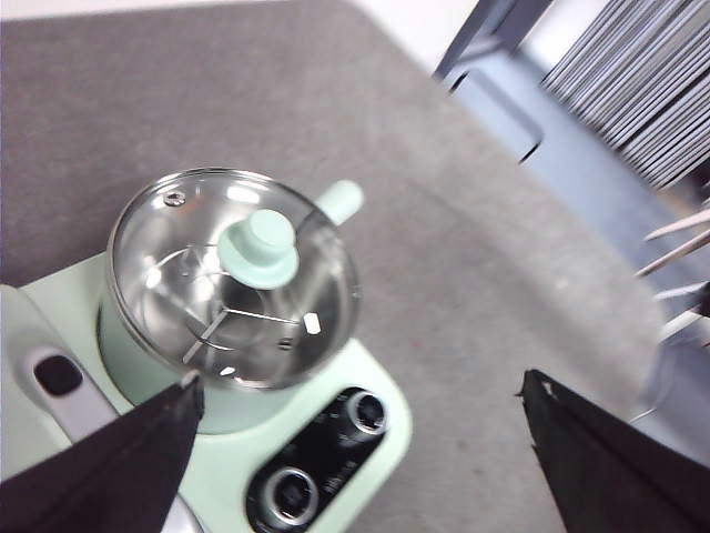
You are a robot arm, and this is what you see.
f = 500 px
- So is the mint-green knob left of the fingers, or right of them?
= left
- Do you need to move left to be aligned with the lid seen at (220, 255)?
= Yes.
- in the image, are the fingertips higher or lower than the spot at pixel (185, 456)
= Higher.
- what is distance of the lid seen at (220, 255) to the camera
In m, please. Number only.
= 0.289
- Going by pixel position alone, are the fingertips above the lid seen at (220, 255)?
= No.
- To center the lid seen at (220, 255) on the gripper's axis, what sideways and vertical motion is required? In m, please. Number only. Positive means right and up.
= (-0.083, -0.024)
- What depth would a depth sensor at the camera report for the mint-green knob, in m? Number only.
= 0.284
